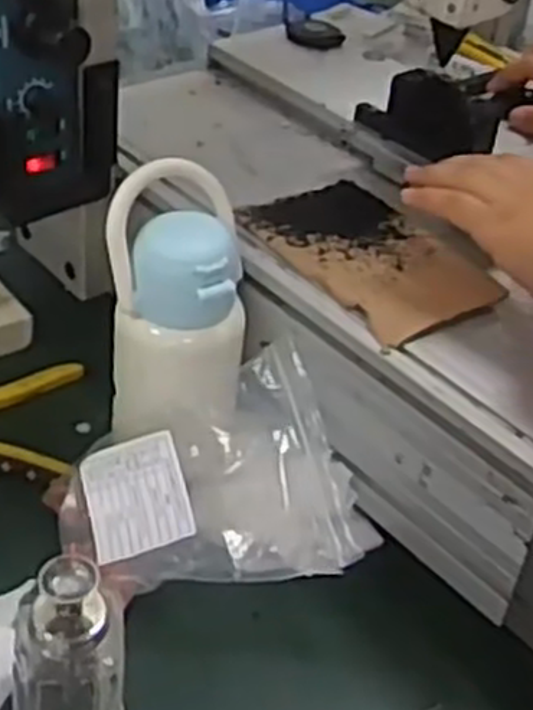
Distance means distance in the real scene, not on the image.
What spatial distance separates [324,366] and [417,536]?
0.118m

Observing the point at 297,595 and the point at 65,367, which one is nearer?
the point at 297,595

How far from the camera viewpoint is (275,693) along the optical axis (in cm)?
60.0

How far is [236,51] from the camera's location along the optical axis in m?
0.898

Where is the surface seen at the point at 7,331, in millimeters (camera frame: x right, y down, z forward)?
(-200, -18, 797)

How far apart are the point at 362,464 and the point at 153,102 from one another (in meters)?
0.362

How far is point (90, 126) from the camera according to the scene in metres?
0.711

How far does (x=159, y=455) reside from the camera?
647 mm

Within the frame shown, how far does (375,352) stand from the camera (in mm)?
610

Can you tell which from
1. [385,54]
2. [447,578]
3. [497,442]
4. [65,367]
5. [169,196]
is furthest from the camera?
[385,54]

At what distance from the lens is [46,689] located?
1.733 feet

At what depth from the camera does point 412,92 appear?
0.718 metres

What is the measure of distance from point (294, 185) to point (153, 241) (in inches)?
6.29

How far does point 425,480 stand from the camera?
617mm

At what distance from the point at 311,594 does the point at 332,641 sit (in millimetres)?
32

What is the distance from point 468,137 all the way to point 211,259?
211 mm

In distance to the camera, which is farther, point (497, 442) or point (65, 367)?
point (65, 367)

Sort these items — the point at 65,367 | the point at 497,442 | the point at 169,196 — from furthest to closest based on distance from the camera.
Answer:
the point at 65,367
the point at 169,196
the point at 497,442

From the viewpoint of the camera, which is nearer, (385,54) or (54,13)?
(54,13)

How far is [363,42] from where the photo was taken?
94.4 cm

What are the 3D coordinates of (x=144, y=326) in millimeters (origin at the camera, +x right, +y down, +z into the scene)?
(-77, -18, 652)

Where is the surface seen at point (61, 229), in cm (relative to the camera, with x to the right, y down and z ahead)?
(-16.0, -9.8, 79.7)

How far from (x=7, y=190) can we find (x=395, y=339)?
10.78 inches
